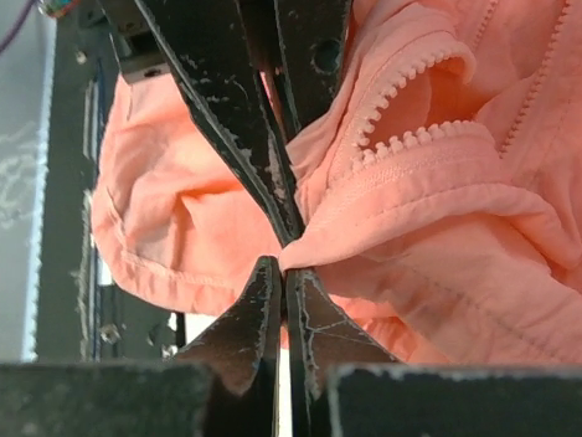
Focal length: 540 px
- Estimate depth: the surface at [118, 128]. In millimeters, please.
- 364 mm
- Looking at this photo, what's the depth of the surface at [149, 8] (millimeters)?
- 112 mm
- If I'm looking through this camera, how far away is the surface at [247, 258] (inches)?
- 10.0 in
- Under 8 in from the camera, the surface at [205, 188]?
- No
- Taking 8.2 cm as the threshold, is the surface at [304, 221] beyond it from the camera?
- Yes
